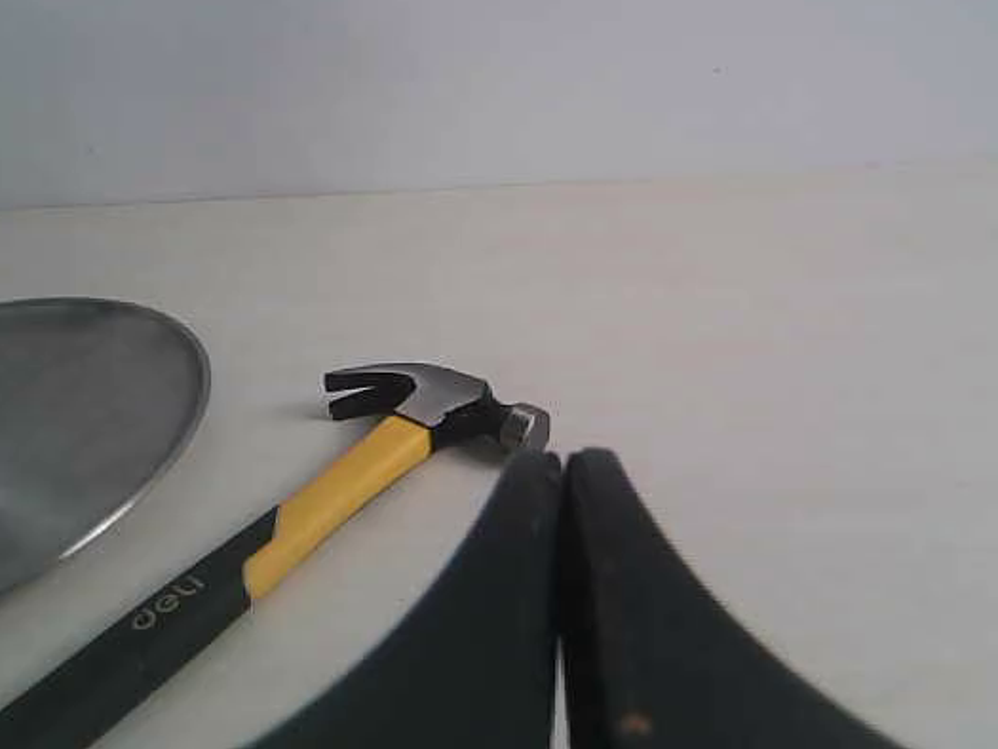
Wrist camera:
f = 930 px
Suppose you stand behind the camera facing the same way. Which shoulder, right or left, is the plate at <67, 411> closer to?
left
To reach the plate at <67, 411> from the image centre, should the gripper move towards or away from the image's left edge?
towards
